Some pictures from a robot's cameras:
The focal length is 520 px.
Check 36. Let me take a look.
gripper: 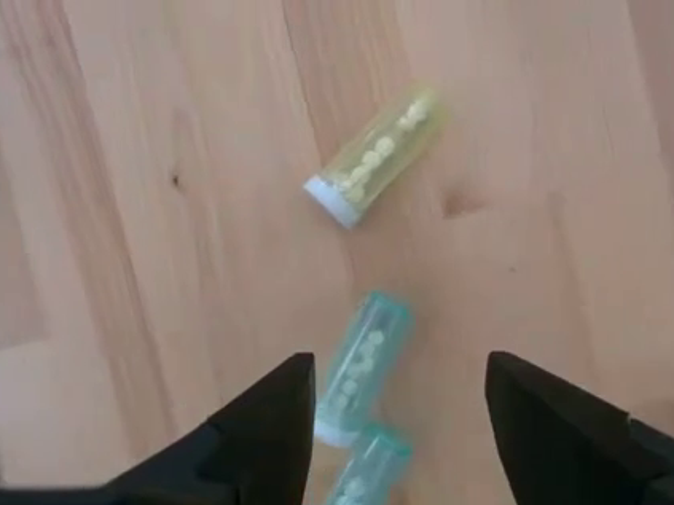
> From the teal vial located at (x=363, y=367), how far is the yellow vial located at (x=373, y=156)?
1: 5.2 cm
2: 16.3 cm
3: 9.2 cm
3
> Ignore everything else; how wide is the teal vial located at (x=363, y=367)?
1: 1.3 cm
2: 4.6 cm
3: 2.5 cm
3
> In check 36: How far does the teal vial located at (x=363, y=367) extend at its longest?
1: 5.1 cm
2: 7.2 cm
2
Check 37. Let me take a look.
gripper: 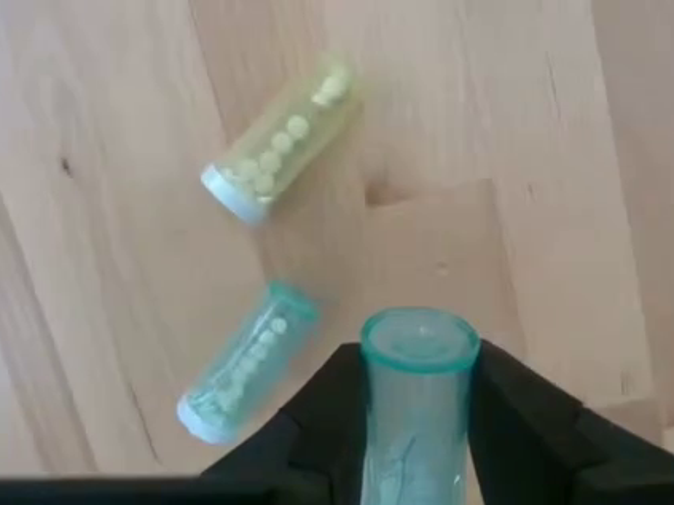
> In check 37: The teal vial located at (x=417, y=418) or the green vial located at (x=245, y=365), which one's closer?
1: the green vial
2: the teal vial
2
